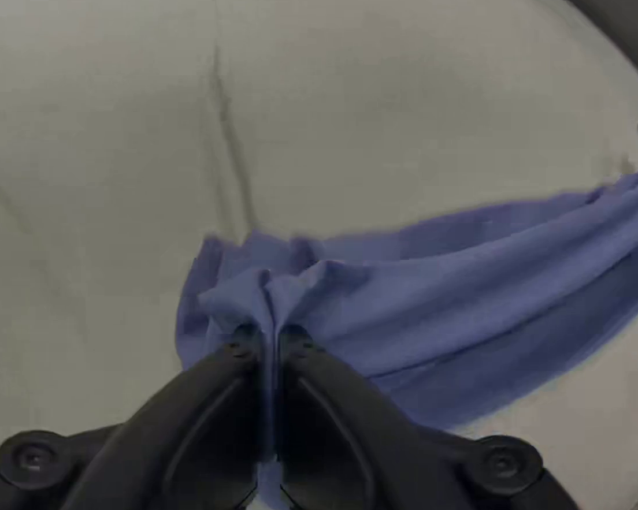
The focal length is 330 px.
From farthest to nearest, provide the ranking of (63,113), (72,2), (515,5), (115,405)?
(515,5) → (72,2) → (63,113) → (115,405)

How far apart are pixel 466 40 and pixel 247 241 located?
1.397 ft

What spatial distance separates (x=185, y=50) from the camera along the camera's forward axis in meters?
0.291

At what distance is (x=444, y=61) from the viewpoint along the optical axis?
343 millimetres

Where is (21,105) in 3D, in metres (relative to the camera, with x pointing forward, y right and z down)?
(0.232, -0.327, -0.149)

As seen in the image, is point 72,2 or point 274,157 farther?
point 72,2

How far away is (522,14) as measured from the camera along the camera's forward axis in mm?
483

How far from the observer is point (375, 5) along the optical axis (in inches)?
15.08

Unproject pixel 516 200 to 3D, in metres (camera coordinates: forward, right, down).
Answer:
(0.264, 0.180, -0.040)

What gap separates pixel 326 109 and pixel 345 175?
0.249ft

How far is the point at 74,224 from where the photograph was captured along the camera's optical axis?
0.202m

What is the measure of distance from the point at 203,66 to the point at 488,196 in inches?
12.01

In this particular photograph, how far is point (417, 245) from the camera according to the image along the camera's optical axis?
0.231 m

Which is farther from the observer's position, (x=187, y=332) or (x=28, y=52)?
(x=28, y=52)

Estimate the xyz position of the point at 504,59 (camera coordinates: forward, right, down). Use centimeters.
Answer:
(37.5, 28.4, -26.3)

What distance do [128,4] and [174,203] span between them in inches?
14.90

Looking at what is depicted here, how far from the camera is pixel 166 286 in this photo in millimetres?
200

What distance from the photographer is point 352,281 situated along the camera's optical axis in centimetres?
18.3

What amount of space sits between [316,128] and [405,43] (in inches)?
8.15

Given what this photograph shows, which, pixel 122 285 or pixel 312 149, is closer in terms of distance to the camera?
pixel 122 285

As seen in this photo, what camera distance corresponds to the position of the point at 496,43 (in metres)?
0.393

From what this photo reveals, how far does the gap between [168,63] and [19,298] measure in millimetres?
272

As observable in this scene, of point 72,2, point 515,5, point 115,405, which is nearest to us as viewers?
point 115,405
